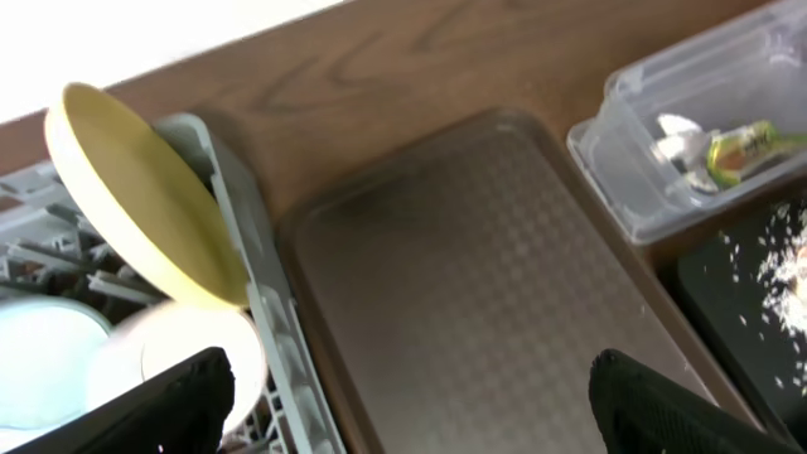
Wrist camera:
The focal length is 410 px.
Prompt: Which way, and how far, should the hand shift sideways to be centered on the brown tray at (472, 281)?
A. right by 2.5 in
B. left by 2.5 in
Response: A

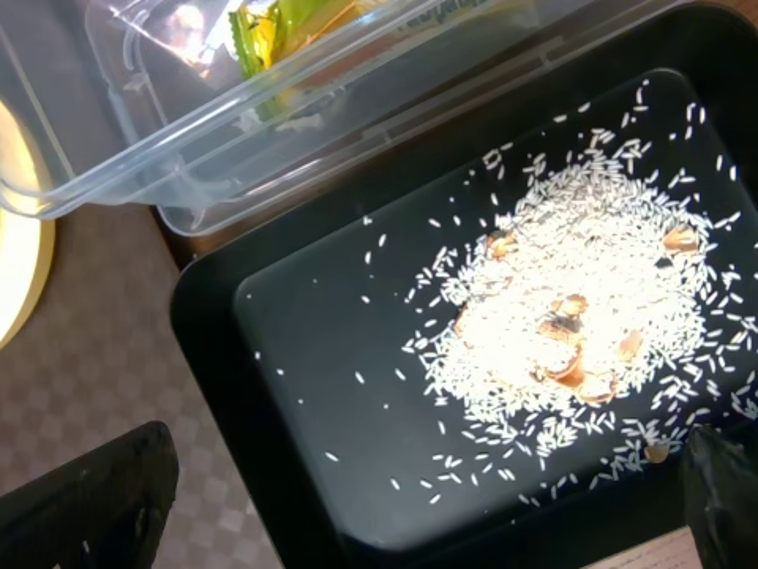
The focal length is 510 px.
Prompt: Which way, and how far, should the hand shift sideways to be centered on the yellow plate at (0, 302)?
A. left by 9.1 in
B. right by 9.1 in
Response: A

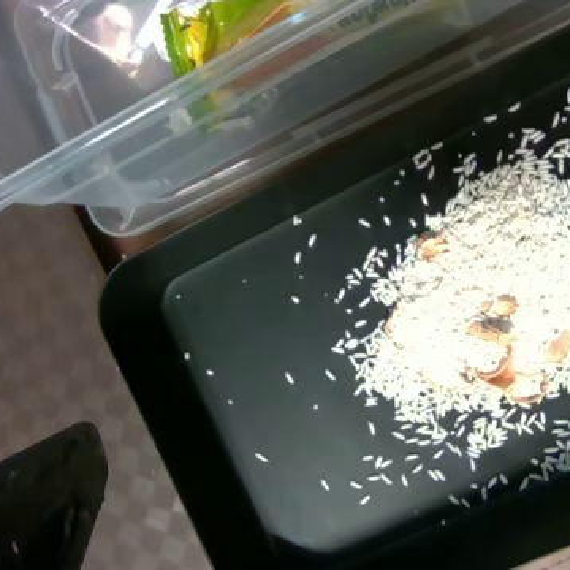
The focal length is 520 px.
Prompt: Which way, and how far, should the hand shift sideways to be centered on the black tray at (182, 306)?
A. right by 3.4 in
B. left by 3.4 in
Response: B

